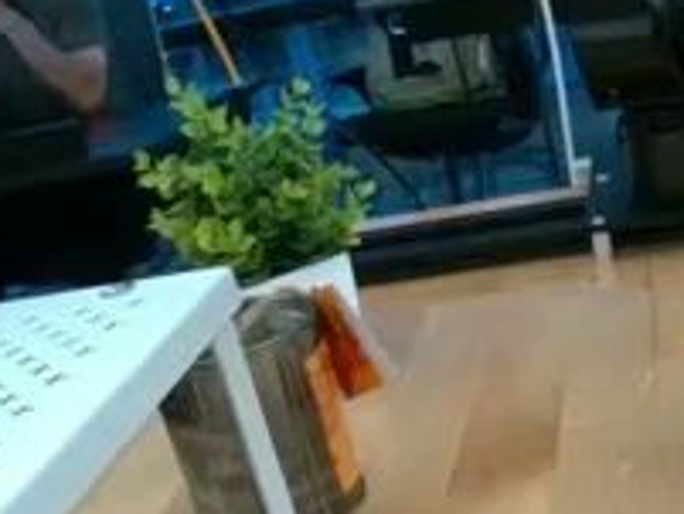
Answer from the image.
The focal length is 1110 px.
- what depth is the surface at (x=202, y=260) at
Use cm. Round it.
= 62
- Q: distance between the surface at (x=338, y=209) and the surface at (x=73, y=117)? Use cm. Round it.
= 196
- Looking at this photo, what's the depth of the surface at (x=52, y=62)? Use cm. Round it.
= 246
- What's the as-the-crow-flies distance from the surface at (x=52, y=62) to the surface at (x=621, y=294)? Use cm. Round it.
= 200
